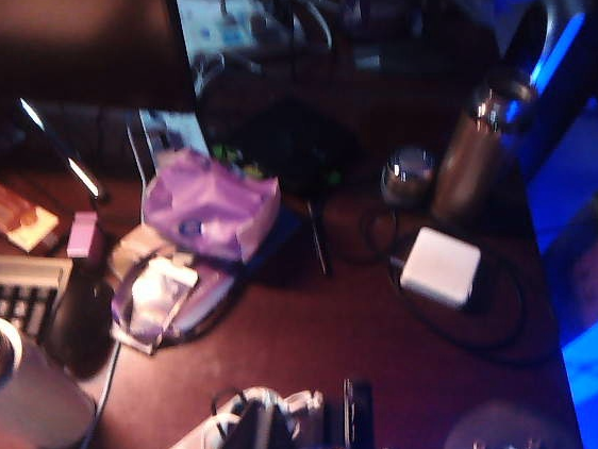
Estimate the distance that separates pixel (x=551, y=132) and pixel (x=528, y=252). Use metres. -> My estimate is 0.346 metres.
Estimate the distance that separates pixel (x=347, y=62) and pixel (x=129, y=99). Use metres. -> My estimate is 0.424 metres.
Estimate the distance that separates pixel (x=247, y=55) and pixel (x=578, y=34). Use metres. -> My estimate is 0.505 metres.
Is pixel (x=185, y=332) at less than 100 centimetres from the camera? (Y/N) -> Y
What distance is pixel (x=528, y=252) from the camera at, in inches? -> 24.7 inches.
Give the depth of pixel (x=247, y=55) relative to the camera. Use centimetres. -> Somewhere near 81.1 centimetres.
